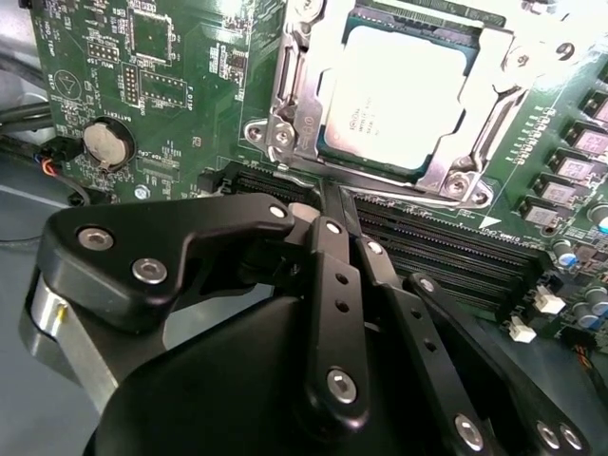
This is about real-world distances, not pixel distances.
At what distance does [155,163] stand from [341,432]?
15.1 centimetres

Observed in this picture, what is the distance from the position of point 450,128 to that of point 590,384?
13.6 centimetres

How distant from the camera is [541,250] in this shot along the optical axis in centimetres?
15.9

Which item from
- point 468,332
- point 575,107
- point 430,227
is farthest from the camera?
point 430,227

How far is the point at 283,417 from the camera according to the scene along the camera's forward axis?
6.4 cm

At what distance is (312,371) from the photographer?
65mm

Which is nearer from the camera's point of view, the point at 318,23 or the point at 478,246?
the point at 318,23

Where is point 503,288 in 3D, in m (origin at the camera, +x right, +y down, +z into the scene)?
(0.091, 0.029, 0.169)

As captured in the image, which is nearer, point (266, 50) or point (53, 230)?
point (53, 230)

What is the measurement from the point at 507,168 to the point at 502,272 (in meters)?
0.049

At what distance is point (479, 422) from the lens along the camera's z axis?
71 millimetres

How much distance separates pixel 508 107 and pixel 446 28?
34 mm

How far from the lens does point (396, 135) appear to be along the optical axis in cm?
13.6

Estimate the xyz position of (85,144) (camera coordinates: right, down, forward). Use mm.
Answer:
(-103, -38, 177)

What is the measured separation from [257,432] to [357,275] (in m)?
0.051

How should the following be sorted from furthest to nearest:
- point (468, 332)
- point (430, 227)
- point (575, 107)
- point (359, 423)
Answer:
point (430, 227) → point (575, 107) → point (468, 332) → point (359, 423)

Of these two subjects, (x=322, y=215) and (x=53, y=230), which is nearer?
(x=53, y=230)

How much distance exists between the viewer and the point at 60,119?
0.173 m

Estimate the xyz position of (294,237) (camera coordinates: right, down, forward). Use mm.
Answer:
(-3, 4, 115)

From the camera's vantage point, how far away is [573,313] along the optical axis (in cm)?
17.3

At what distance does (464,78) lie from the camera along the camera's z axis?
0.122 meters

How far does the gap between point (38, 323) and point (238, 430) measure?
49mm

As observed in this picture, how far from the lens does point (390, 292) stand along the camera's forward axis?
0.102 metres
